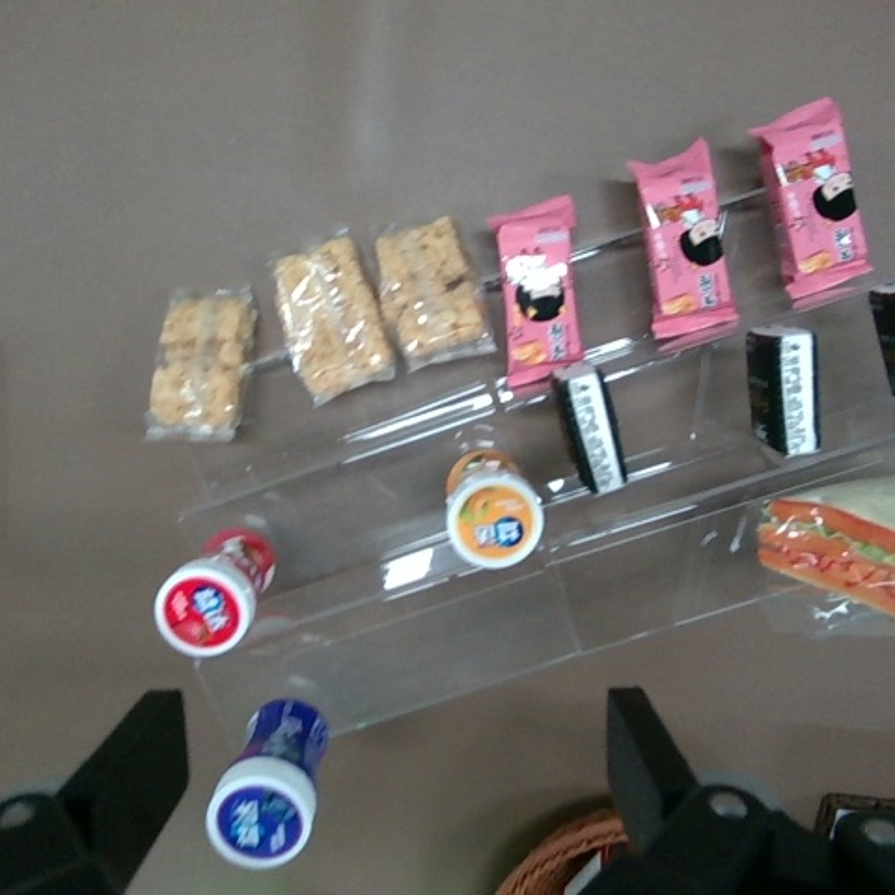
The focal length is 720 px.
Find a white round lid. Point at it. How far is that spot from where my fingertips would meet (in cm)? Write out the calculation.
Where the fingertips would meet: at (403, 695), depth: about 15.5 cm
White round lid: at (260, 815), depth: about 37.1 cm
Forward = object depth - fingertip depth = 37.1 - 15.5 = 21.6 cm
Right of the fingertips: about -8.8 cm
Down from the fingertips: about 13.8 cm
Total distance = sqrt(forward^2 + right^2 + down^2) = sqrt(21.6^2 + (-8.8)^2 + 13.8^2) = 27.1 cm
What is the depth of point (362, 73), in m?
0.520
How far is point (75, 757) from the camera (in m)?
0.620
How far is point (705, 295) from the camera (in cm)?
49.0
